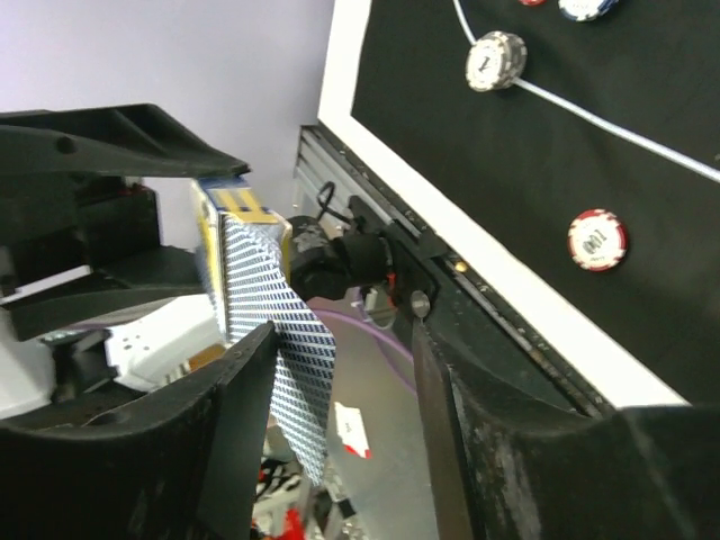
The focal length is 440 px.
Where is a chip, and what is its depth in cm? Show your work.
Location: (596, 235)
Edges: (597, 209), (597, 271)
Span in the image = 271 - 209 = 62 px
Real span ≈ 4.2 cm
Depth = focal length × real span / span in the image = 440 × 4.2 / 62 = 29.8 cm
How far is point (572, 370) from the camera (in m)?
0.348
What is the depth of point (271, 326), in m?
0.139
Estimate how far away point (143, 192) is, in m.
0.262
